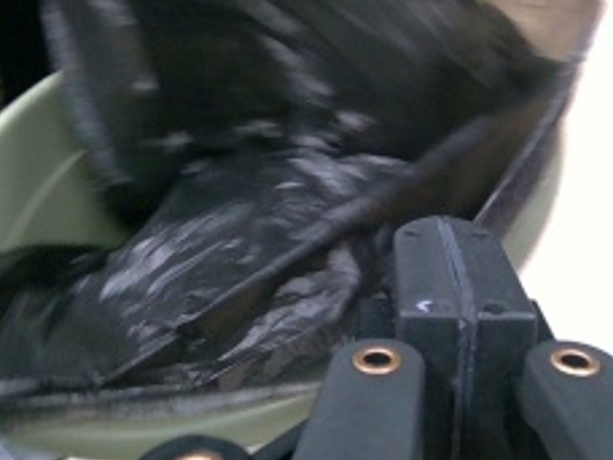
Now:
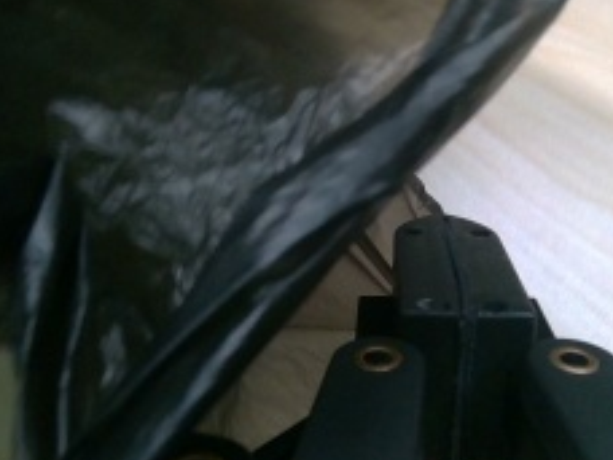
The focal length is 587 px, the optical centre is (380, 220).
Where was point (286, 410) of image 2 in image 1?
hidden
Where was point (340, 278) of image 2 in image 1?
hidden
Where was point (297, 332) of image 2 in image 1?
hidden
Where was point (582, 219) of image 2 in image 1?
out of view
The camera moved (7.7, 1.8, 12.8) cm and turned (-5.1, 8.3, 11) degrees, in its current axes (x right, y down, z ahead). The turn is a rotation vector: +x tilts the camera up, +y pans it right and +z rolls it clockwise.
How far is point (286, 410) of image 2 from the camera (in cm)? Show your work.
In image 1: hidden, so can't triangulate
Depth by eye ≈ 19.1 cm
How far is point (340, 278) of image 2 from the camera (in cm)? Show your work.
In image 1: hidden, so can't triangulate
Depth by eye ≈ 20.9 cm
